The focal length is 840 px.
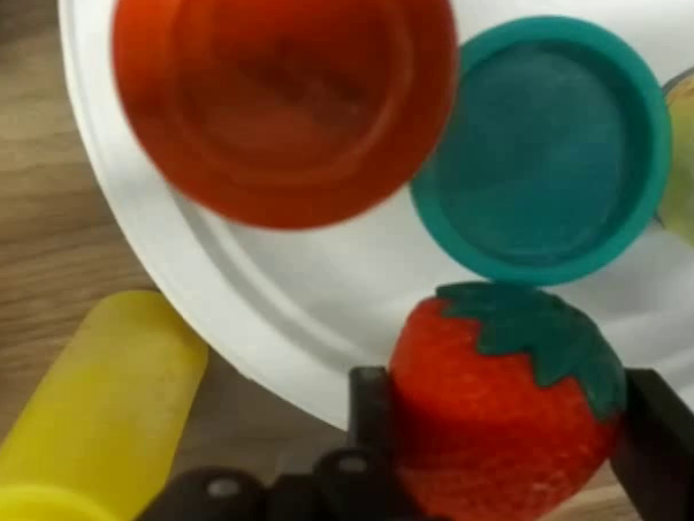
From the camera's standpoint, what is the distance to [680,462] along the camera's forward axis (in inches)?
5.22

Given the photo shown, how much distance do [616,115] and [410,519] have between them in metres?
0.092

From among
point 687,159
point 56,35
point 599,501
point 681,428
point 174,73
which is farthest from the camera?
point 599,501

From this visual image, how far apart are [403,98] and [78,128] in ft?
0.383

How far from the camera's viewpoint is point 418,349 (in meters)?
0.155

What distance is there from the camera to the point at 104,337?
0.669 ft

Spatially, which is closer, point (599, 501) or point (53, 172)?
point (53, 172)

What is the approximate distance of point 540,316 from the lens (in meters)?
0.152

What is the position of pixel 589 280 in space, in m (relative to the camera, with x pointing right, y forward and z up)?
(0.065, 0.225, -0.005)

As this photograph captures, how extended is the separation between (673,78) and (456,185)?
78 millimetres

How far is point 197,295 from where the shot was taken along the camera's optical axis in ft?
0.691

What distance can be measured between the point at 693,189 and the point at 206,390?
0.459 ft

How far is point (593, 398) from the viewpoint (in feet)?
0.478

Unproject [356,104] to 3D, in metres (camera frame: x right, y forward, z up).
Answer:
(0.001, 0.105, 0.019)

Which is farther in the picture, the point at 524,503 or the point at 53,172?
the point at 53,172

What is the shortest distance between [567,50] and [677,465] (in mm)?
76

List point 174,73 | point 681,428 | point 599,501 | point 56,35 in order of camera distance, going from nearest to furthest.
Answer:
point 174,73 → point 681,428 → point 56,35 → point 599,501

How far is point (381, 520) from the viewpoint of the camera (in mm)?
105

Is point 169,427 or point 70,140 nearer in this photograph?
point 169,427

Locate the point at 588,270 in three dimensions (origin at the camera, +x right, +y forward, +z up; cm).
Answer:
(4.8, 16.9, -0.2)

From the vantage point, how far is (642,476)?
0.151 metres

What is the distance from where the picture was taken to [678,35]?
20.5 centimetres
